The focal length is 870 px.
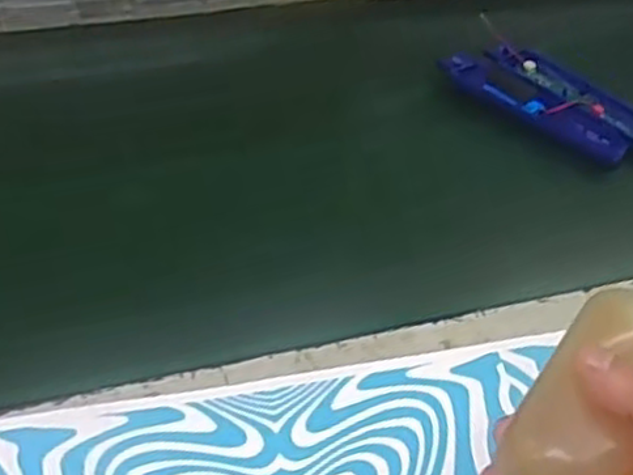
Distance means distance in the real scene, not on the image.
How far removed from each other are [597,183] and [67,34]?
0.45 metres

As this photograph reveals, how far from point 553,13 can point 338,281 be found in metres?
0.49

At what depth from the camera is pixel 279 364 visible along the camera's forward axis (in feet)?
1.61

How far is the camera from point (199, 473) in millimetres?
443

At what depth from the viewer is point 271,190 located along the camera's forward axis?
62.8 centimetres

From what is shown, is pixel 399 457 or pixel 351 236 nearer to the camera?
pixel 399 457

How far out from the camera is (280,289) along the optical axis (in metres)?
0.61

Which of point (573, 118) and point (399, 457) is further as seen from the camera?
point (573, 118)

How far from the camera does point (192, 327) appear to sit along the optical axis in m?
0.59

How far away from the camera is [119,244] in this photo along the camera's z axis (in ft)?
1.97

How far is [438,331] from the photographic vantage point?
0.50 m

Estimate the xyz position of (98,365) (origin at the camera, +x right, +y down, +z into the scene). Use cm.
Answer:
(-12.9, 7.7, 56.5)

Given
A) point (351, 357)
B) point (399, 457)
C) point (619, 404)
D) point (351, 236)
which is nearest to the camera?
point (619, 404)

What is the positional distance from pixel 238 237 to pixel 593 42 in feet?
1.75

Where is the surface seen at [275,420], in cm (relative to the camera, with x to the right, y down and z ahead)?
(-1.9, 9.3, 46.1)

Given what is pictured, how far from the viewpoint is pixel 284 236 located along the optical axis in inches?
24.42

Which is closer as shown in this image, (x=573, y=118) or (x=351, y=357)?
(x=351, y=357)

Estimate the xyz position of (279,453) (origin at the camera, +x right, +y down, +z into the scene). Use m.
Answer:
(-0.017, 0.107, 0.448)

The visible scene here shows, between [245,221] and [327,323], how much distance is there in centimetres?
9.1

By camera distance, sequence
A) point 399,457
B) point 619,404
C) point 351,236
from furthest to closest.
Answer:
point 351,236, point 399,457, point 619,404

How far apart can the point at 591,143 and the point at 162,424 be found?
354 millimetres

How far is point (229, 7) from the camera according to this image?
78.4 cm

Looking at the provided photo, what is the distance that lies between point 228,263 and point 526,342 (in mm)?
220
